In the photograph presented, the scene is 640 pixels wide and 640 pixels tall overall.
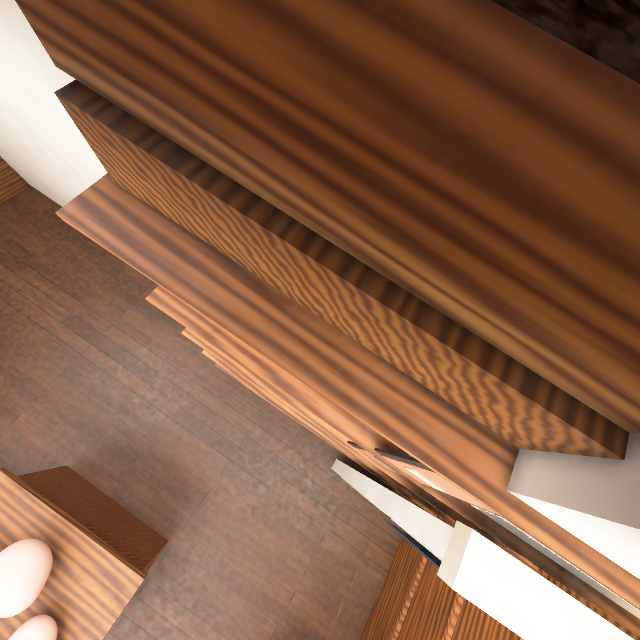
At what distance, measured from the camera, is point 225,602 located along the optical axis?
8.004 feet

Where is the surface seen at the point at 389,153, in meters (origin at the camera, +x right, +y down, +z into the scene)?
(0.080, -0.191, 0.338)

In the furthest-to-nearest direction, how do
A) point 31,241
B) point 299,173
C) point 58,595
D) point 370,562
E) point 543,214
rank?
point 31,241, point 370,562, point 58,595, point 299,173, point 543,214

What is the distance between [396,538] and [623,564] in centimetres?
266.4

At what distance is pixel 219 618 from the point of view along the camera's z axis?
240.1 centimetres

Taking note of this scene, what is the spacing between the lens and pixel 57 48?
20.66 inches

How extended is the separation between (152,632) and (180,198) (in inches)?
132.27

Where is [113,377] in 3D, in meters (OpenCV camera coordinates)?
(-2.009, 0.559, 2.863)

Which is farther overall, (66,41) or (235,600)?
(235,600)

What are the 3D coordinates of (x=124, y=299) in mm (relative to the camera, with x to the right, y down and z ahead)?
(-2074, -217, 3122)

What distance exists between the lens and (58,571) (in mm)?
1798

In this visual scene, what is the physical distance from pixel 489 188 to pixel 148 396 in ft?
10.706

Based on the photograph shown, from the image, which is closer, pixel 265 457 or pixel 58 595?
pixel 58 595

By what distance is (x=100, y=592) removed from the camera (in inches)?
70.69

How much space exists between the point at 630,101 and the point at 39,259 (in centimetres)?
435.8

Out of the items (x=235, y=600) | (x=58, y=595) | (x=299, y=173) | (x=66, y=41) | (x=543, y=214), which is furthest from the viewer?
(x=235, y=600)

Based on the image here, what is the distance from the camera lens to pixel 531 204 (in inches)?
11.71

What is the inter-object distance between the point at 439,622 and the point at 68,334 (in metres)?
3.887

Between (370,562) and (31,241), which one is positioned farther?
(31,241)

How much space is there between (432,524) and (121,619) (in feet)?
9.207

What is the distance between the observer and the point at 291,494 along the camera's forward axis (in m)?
2.764

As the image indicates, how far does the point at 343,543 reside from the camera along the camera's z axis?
2.698m

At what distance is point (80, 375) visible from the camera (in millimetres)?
2827
